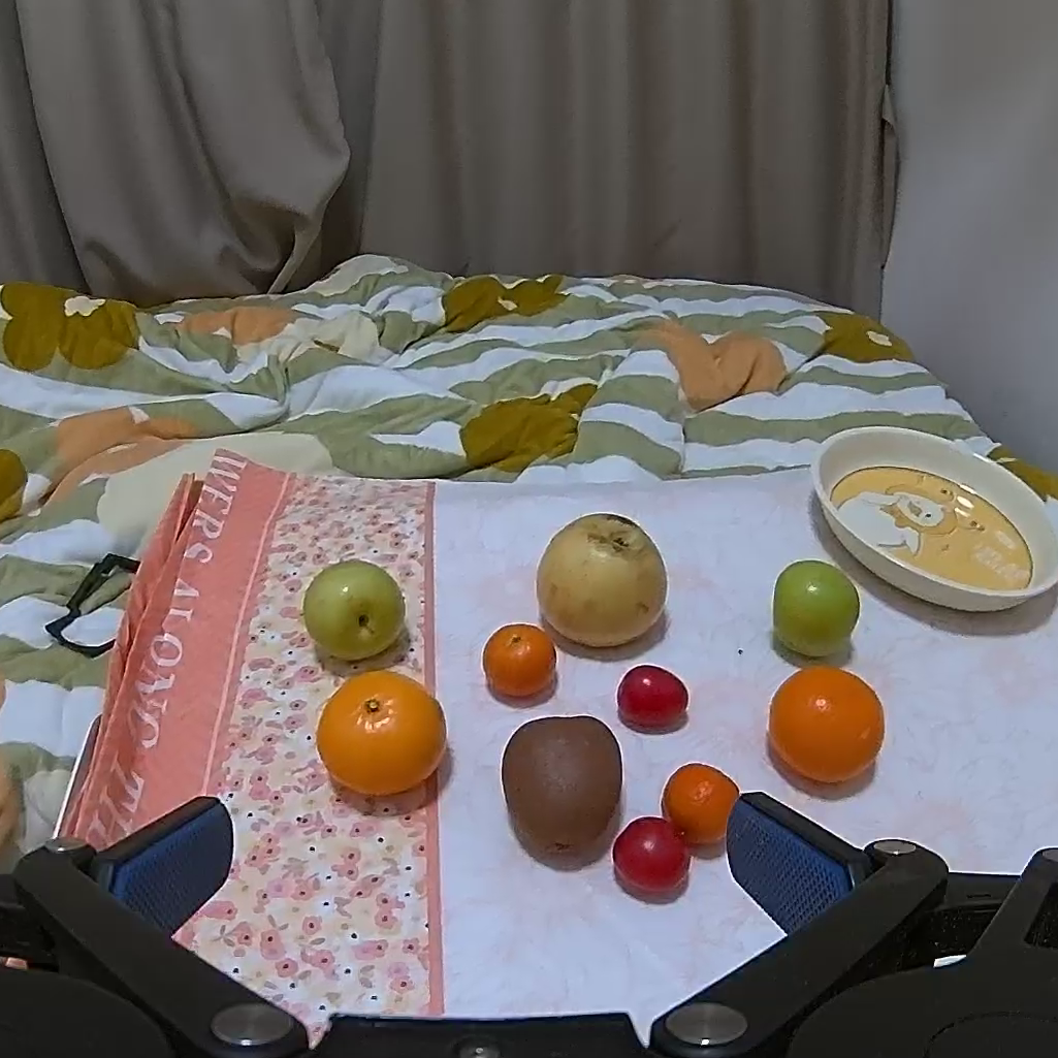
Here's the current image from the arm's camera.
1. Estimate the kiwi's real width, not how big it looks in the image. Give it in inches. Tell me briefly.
Best guess: 2.0 inches.
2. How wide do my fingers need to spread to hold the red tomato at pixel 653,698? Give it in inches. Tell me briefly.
1.4 inches wide.
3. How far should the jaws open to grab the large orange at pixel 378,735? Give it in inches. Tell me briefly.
Something like 2.2 inches.
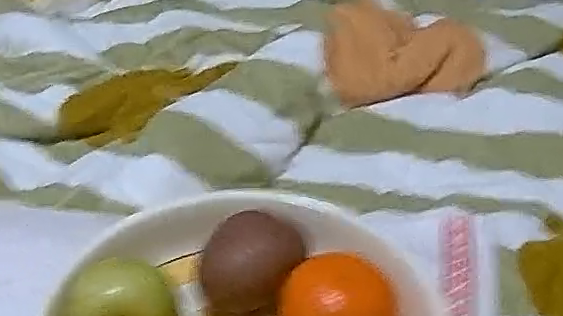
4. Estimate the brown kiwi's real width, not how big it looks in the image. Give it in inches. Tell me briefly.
Best guess: 1.8 inches.
